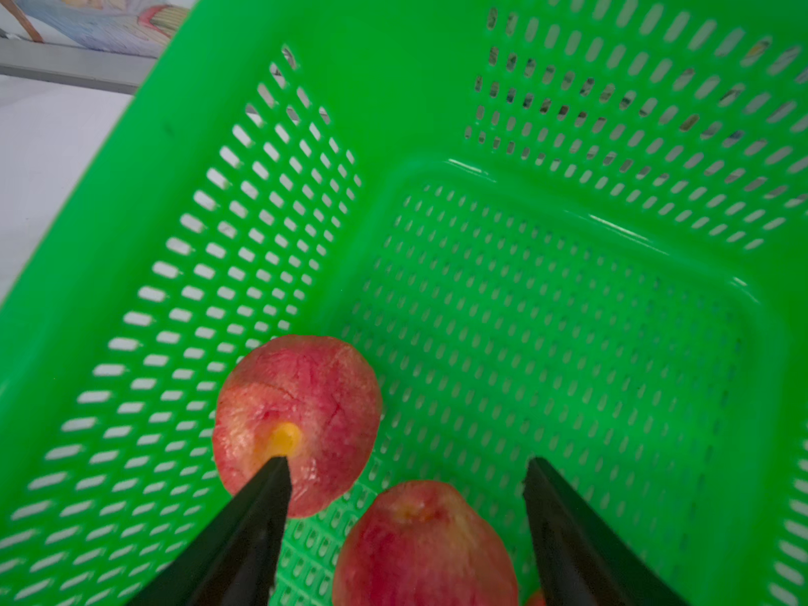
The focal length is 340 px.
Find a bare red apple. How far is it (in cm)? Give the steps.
Location: (301, 405)
Endpoints: (221, 391), (371, 450)
Size in the image = √((371 - 221)² + (450 - 391)²) = 161 px
Physical size ≈ 5.4 cm
Distance from the camera = focal length · physical size / size in the image = 340 · 5.4 / 161 = 11.4 cm
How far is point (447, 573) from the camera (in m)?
0.092
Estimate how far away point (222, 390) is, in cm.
11.7
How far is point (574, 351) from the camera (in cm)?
15.4
